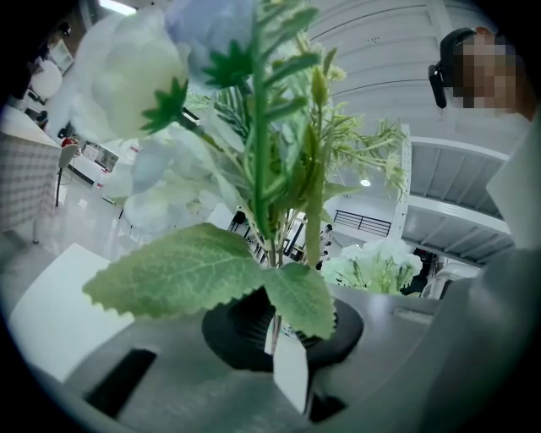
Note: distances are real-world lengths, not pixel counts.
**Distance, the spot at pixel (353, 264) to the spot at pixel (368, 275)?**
About 3 centimeters.

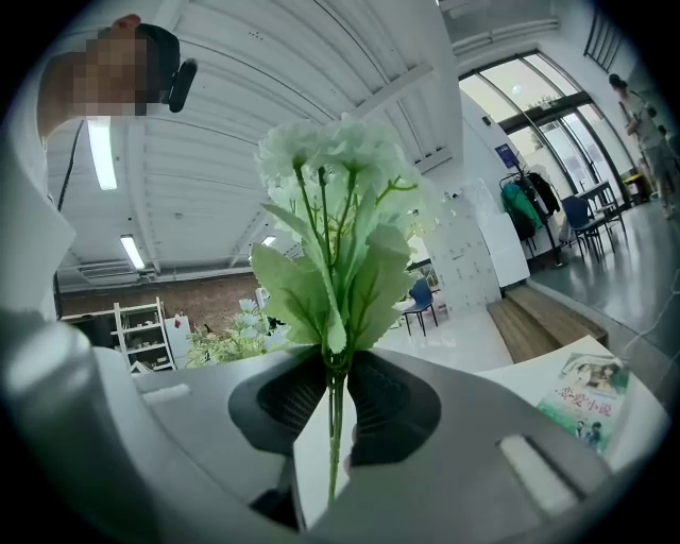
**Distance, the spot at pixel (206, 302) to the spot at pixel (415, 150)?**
About 597 centimeters.

